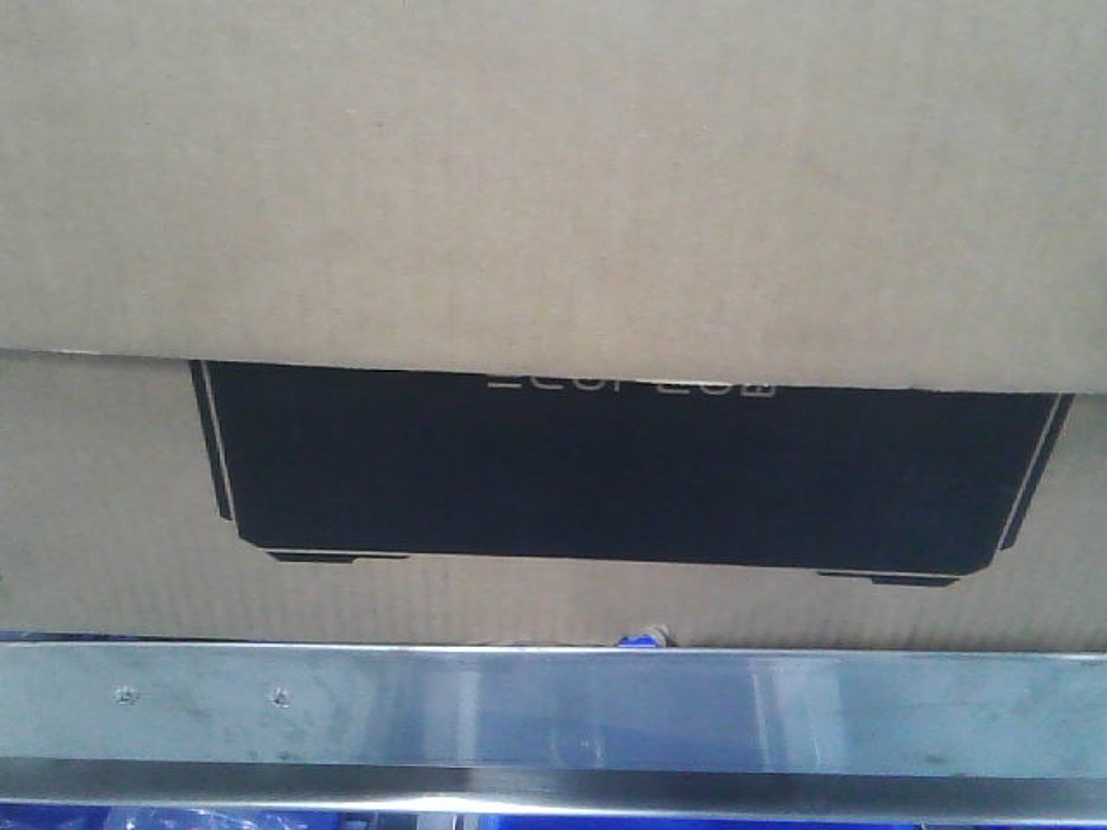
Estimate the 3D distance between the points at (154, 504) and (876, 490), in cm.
22.7
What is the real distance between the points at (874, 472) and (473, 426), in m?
0.12
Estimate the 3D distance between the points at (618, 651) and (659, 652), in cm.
1.5
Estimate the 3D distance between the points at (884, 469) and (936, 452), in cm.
1.6
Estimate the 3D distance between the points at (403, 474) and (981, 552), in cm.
18.8
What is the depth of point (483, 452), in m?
0.26
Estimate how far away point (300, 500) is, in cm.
26.8
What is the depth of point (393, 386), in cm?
24.8
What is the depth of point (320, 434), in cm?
25.5
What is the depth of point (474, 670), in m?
0.30
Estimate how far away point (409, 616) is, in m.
0.29
